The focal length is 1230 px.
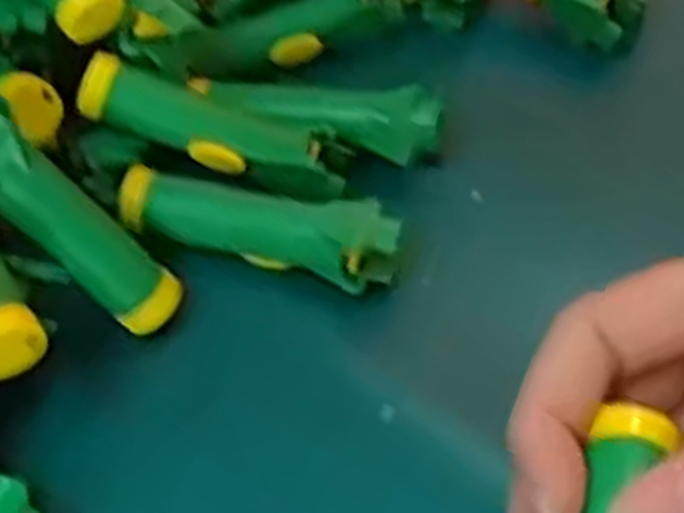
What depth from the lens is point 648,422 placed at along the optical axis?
240mm

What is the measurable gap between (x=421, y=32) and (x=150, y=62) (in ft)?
0.326

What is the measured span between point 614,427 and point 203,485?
0.137m

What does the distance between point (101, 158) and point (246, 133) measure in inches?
1.74

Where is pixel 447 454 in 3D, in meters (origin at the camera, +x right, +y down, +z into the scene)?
(0.030, 0.056, 0.348)

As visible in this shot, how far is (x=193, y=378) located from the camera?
1.135ft

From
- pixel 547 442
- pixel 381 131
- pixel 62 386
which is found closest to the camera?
pixel 547 442

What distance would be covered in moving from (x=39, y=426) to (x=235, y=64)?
13.6 centimetres

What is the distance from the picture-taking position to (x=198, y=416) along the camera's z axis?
0.343m

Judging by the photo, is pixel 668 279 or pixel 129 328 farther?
pixel 129 328

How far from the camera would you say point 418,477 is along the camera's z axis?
34.5 cm

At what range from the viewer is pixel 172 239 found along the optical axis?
35.7 centimetres

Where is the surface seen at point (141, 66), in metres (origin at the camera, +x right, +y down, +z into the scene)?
(-0.059, -0.056, 0.365)

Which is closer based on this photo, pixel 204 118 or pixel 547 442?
pixel 547 442

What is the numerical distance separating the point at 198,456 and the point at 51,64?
0.129 meters

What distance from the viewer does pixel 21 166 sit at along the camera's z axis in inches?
12.32

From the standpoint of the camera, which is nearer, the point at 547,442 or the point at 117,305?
the point at 547,442

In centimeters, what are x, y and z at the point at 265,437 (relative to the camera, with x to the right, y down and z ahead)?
(-2.1, 5.0, 34.5)

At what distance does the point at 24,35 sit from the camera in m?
0.370

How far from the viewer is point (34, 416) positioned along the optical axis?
33.1cm

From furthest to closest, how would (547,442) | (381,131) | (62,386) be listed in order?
(381,131) > (62,386) > (547,442)

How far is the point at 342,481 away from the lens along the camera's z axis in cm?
34.3
